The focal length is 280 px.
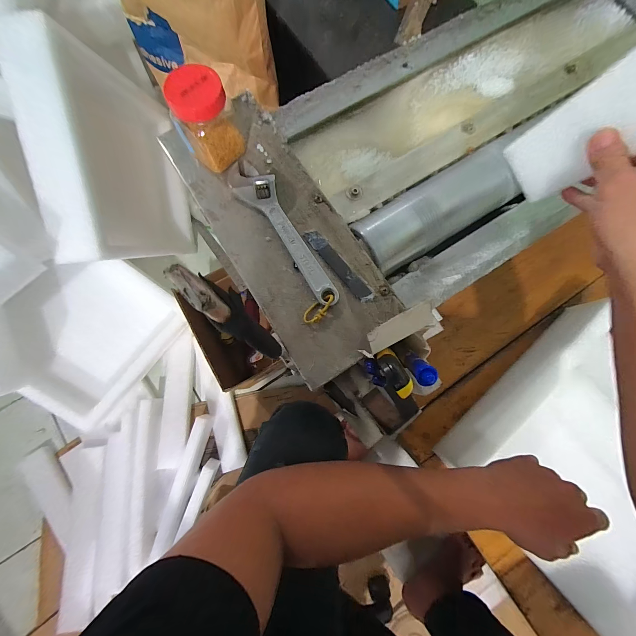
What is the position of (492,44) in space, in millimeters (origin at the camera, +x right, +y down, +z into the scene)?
(270, -422, 430)

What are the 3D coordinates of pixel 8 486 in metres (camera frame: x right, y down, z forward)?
(-0.934, 0.508, 0.841)

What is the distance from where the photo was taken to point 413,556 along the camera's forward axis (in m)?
0.700

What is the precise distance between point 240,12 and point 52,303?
2.695ft

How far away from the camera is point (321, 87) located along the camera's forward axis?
40.1cm

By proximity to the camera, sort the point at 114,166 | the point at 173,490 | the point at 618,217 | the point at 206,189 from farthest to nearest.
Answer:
the point at 173,490
the point at 114,166
the point at 206,189
the point at 618,217

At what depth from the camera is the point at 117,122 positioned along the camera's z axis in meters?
0.661

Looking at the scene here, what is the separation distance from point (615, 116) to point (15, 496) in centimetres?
152.6

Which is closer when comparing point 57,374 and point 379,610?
point 379,610

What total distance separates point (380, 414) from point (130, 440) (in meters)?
0.678

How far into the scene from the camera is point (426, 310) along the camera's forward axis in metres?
0.255

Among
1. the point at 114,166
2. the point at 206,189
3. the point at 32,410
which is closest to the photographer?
the point at 206,189

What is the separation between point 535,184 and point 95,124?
821 mm

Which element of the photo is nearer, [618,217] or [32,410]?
[618,217]

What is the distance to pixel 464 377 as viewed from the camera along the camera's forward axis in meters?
0.577

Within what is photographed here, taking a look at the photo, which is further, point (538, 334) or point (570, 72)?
point (538, 334)

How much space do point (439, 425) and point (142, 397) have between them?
0.854 meters

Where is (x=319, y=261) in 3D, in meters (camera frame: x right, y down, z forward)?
(0.002, -0.060, 0.299)

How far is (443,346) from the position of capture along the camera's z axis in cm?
58.4

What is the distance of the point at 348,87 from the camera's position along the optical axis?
39.9 cm

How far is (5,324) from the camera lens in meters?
0.621

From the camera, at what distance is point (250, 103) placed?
346mm

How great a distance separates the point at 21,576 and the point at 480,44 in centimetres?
161.3
